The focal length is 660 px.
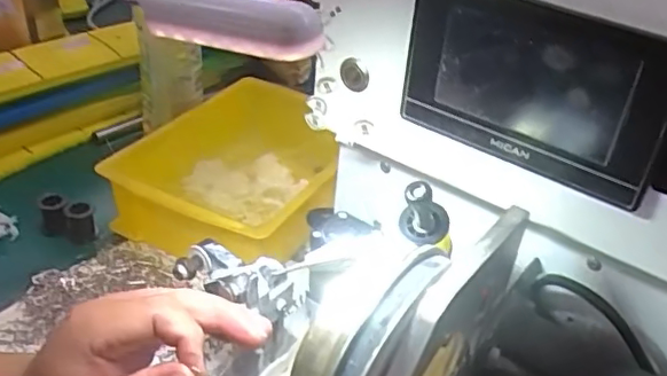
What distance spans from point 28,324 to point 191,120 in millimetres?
250

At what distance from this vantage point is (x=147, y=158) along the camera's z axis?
62.5 centimetres

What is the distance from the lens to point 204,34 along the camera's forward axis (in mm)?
260

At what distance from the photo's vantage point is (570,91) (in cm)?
31.7

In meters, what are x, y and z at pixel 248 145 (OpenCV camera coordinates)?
(-0.088, -0.044, 0.680)

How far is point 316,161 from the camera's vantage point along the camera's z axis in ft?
2.256

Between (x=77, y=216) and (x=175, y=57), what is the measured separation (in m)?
0.182

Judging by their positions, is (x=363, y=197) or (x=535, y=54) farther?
(x=363, y=197)

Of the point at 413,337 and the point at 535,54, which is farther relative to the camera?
the point at 535,54

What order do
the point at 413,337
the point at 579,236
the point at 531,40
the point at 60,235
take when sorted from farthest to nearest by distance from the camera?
1. the point at 60,235
2. the point at 579,236
3. the point at 531,40
4. the point at 413,337

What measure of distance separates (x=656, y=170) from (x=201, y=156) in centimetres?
45.4

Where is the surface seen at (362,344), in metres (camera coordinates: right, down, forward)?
(0.012, 0.066, 0.281)

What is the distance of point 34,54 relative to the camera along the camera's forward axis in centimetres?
71.3

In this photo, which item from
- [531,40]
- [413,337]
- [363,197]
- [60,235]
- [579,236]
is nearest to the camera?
[413,337]

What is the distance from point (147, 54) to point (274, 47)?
1.467 ft

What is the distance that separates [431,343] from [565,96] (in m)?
0.136

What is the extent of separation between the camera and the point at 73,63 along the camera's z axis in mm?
688

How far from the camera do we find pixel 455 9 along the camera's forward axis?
1.085 feet

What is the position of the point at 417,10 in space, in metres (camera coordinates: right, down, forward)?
(0.044, -0.093, 0.345)

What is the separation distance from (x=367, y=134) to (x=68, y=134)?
433 millimetres

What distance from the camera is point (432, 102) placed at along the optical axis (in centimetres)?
36.4

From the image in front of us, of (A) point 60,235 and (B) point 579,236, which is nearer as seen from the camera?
(B) point 579,236

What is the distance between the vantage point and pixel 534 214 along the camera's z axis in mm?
358
